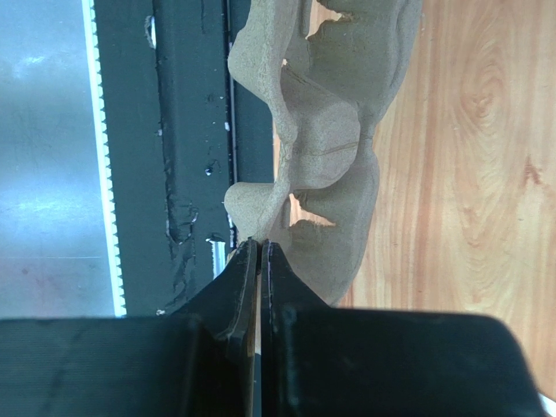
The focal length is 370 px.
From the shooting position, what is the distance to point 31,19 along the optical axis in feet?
1.077

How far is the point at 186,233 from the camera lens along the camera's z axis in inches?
13.67

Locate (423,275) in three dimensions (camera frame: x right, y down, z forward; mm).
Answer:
(125, 58, 328)

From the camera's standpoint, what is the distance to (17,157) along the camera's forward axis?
35.8cm

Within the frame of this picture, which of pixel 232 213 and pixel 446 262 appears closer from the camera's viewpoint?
pixel 232 213

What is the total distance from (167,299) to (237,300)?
0.301 m

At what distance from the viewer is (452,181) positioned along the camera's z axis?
0.310 m

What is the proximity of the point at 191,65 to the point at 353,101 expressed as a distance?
0.194 meters

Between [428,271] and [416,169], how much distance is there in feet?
0.290

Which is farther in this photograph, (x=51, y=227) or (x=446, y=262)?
(x=51, y=227)

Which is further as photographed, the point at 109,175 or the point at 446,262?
the point at 109,175

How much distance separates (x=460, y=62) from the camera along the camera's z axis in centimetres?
29.2

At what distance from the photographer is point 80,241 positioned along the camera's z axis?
36.6cm

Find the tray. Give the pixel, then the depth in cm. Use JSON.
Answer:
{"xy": [326, 130], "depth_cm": 15.5}

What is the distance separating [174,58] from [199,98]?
4.1cm

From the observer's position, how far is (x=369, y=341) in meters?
0.033

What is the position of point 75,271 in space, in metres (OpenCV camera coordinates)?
(-0.209, 0.066, 0.374)

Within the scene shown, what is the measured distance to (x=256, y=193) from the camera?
0.543 feet
